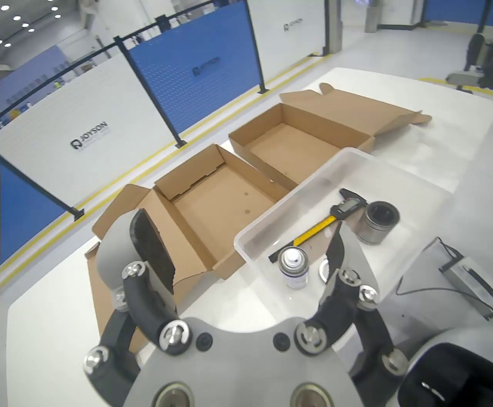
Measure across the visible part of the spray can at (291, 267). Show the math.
True size ≈ 3.9 cm
Endpoints: (279, 267), (308, 267)
Size in pixels = 308 - 279 = 29 px
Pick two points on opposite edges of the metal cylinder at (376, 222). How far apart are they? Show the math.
True size ≈ 4.6 cm
Endpoints: (364, 212), (388, 232)
Size in pixels = √((388 - 364)² + (232 - 212)²) = 31 px
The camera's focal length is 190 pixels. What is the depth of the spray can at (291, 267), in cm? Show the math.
Distance from the camera = focal length · true size / size in pixels = 190 · 3.9 / 29 = 25.6 cm
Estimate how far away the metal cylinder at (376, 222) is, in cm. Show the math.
Distance from the camera = focal length · true size / size in pixels = 190 · 4.6 / 31 = 28.2 cm
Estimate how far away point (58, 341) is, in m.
0.376
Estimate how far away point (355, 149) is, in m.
0.344
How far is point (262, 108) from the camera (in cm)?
229.6
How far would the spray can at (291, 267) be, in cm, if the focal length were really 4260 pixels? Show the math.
Distance from the camera = focal length · true size / size in pixels = 4260 · 3.9 / 29 = 572.9 cm
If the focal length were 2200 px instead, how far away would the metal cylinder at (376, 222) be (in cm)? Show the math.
Distance from the camera = focal length · true size / size in pixels = 2200 · 4.6 / 31 = 326.5 cm
